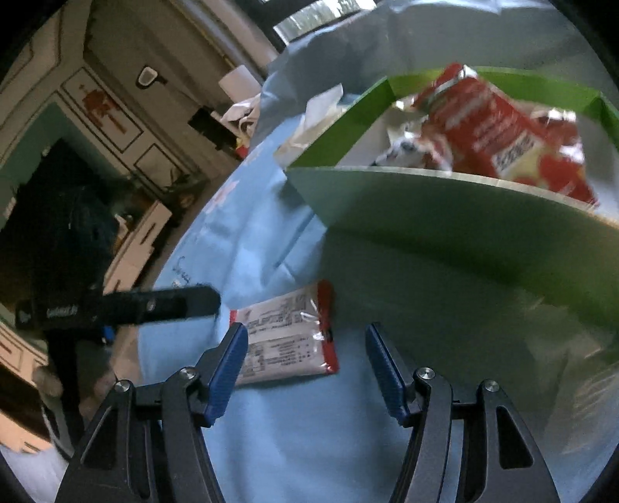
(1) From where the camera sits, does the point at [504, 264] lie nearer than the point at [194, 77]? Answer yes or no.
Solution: yes
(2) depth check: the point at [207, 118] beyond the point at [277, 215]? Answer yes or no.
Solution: yes
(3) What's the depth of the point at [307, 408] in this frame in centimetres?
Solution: 12.4
